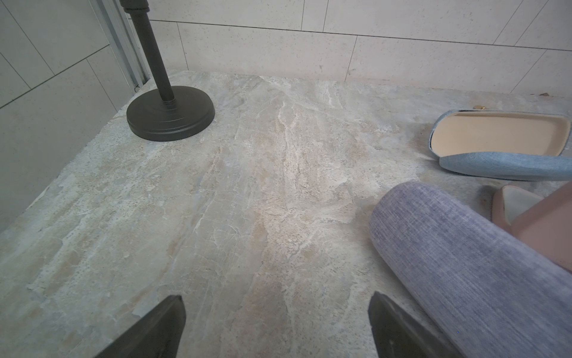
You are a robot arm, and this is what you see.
[request] distance camera point <71, 100>
Use centimeters. Just the number.
[reply] 27.4
[request] distance camera point <495, 212>
Use centimeters. Just the number.
[reply] 20.5
[request] distance camera point <389, 75>
Use centimeters. Just the number.
[reply] 37.9
[request] distance camera point <57, 254>
Use centimeters. Just the number.
[reply] 16.0
[request] distance camera point <96, 37>
Use centimeters. Just the number.
[reply] 30.5
[request] distance camera point <487, 192>
Use centimeters. Just the number.
[reply] 22.2
[request] Point <253, 55> — depth (centimeters)? Just the number.
[reply] 36.5
